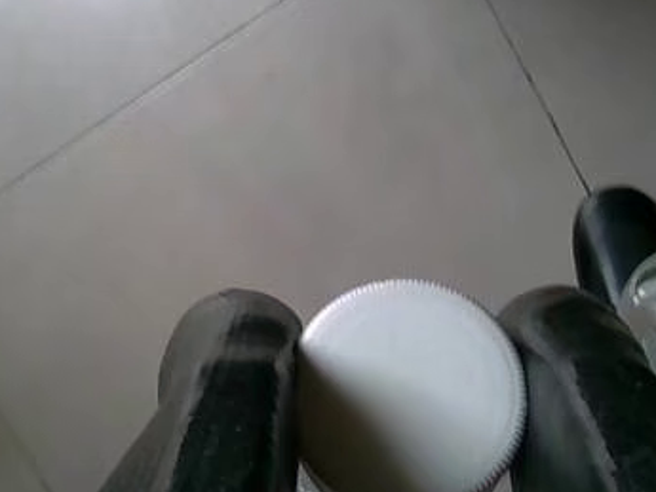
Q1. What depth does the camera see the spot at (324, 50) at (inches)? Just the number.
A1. 24.5

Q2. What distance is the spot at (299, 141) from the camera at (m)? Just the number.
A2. 0.635

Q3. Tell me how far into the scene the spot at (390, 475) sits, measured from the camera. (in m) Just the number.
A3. 0.082

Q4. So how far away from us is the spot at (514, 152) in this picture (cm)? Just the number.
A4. 61.1

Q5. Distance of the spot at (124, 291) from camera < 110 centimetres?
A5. yes

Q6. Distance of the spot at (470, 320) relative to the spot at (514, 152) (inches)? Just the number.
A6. 21.5

